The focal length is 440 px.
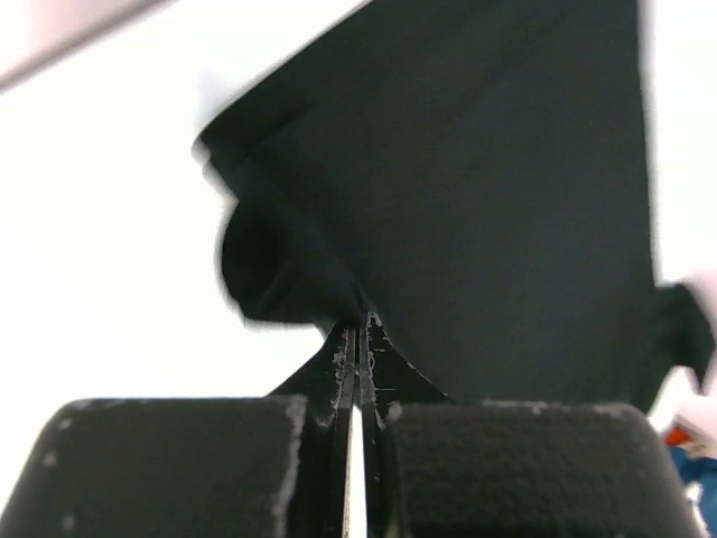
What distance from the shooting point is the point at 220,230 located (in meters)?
0.20

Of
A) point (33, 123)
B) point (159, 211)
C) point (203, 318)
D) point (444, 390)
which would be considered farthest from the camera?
point (444, 390)

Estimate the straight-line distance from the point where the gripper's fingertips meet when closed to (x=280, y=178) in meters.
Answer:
0.09

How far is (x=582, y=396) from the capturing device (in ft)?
1.55

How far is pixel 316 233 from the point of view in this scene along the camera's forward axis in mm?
226

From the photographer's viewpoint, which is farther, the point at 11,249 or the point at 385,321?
the point at 385,321

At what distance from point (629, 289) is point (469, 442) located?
48.0 centimetres

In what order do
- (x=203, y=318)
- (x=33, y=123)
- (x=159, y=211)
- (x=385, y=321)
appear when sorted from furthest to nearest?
1. (x=385, y=321)
2. (x=203, y=318)
3. (x=159, y=211)
4. (x=33, y=123)

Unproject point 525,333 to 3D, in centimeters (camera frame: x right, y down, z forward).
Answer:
(13.8, 5.1, 36.9)

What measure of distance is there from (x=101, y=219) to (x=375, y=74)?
139mm

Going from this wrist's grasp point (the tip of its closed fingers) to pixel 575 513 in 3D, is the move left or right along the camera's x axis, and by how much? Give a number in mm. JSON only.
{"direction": "right", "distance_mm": 16}

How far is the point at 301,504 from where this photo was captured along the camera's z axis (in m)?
0.04

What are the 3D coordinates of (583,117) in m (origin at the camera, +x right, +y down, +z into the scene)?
(0.152, -0.107, 0.298)

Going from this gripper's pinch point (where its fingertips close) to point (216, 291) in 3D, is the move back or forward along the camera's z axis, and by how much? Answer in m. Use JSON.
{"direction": "forward", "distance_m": 0.060}

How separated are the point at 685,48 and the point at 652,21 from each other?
5.6 centimetres

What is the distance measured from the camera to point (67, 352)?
184mm

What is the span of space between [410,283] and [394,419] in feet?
0.79

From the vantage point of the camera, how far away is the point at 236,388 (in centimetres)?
23.5

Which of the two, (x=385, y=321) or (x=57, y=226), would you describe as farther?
(x=385, y=321)

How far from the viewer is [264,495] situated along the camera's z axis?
30 mm

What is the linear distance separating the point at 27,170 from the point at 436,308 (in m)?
0.23

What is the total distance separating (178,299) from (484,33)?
0.21 m

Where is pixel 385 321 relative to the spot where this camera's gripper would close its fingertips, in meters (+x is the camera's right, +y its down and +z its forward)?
(0.017, 0.013, 0.131)

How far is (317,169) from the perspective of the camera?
0.22 m

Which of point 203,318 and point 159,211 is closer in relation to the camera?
point 159,211

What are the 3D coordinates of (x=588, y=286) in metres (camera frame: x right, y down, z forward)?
(0.204, 0.012, 0.393)

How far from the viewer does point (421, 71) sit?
0.22m
